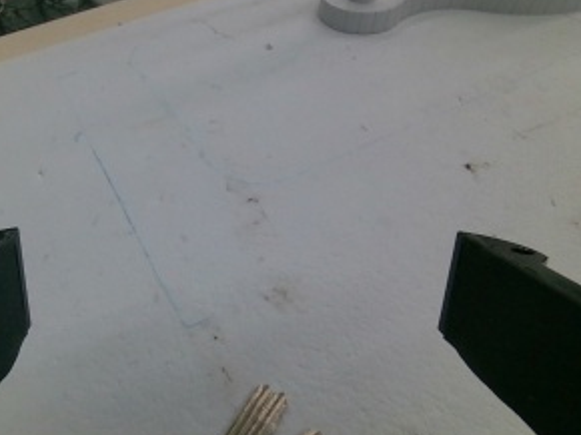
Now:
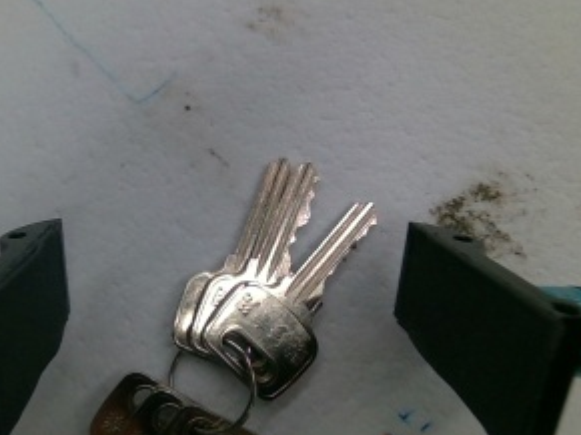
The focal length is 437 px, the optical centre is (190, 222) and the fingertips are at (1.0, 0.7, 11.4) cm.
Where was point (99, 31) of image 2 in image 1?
[176, 279]
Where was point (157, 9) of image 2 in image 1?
[213, 274]
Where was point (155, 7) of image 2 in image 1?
[212, 273]
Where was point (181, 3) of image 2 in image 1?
[228, 274]
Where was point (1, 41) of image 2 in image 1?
[119, 271]
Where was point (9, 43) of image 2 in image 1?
[123, 273]
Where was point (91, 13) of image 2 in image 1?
[175, 268]
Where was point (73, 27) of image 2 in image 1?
[162, 273]
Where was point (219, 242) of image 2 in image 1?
[213, 431]
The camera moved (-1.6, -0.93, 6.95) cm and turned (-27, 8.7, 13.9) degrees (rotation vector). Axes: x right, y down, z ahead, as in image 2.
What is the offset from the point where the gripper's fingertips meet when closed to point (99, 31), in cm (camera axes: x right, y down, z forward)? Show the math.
Match in image 1: (176, 279)
Lens distortion: small
Corrected for the turn = (176, 279) rotated by (27, -8.7, -13.9) degrees = (94, 78)
Disparity in y = 78 − 31 = 47 px
Pixels from centre = 78 − 222 = -144 px
Depth = (focal length × move down − pixels from centre × move ahead) / disparity = (437 × (-0.93) − (-144) × 6.95) / 47 = (-406.41 − (-1000.8)) / 47 = 594.39 / 47 = 12.6 cm
Right of the camera = (x − centre x) × depth / focal length = (99 − 190) × 12.6 / 437 = -2.6 cm
Down from the camera = (y − centre y) × depth / focal length = (31 − 222) × 12.6 / 437 = -5.5 cm
Offset = (right, down, depth) − fingertips = (-2.6, -5.5, 12.6) − (1.0, 0.7, 11.4) = (-3.6, -6.2, 1.2) cm
Is that point where the fingertips would close? no
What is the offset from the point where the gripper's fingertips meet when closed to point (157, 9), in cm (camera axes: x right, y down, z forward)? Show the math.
Match in image 1: (213, 274)
Lens distortion: small
Corrected for the turn = (213, 274) rotated by (27, -8.7, -13.9) degrees = (131, 64)
Disparity in y = 64 − 9 = 55 px
Pixels from centre = 64 − 222 = -158 px
Depth = (focal length × move down − pixels from centre × move ahead) / disparity = (437 × (-0.93) − (-158) × 6.95) / 55 = (-406.41 − (-1098.1)) / 55 = 691.69 / 55 = 12.6 cm
Right of the camera = (x − centre x) × depth / focal length = (157 − 190) × 12.6 / 437 = -1.0 cm
Down from the camera = (y − centre y) × depth / focal length = (9 − 222) × 12.6 / 437 = -6.1 cm
Offset = (right, down, depth) − fingertips = (-1.0, -6.1, 12.6) − (1.0, 0.7, 11.4) = (-2.0, -6.8, 1.2) cm
Is that point where the fingertips would close? no
